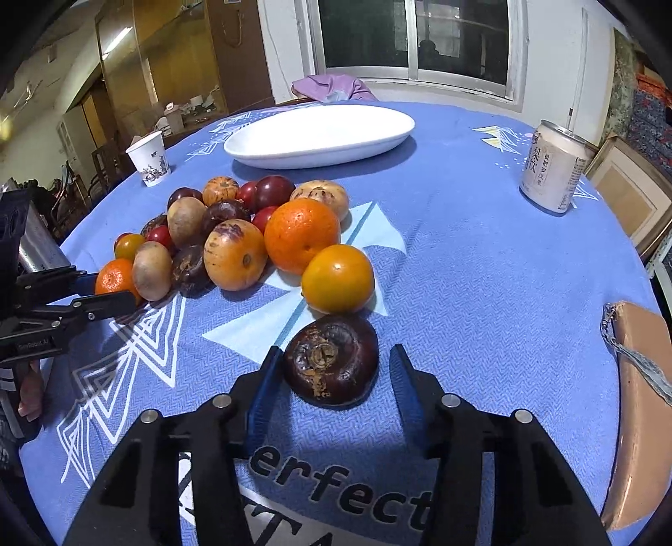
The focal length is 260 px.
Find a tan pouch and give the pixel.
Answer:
(639, 403)

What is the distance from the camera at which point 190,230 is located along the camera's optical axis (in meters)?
0.178

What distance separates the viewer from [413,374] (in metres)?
0.094

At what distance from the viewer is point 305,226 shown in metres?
0.140

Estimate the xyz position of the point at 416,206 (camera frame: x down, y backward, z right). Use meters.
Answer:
(-0.070, -0.210, 0.068)

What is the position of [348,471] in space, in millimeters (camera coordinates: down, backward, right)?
(80, -92, 5)

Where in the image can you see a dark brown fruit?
(332, 361)

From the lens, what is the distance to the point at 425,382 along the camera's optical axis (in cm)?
8.9

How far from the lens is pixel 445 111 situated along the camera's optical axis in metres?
0.422

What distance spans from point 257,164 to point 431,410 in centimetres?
26.9

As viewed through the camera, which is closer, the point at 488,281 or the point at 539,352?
the point at 539,352

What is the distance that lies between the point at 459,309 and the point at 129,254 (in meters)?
0.260

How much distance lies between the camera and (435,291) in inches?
5.95

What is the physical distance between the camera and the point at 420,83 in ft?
3.240

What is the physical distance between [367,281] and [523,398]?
106 mm

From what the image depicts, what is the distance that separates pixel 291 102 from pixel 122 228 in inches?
42.55

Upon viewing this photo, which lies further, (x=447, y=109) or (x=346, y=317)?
(x=447, y=109)

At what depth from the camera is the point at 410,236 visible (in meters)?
0.185

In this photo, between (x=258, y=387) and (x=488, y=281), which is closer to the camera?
(x=258, y=387)
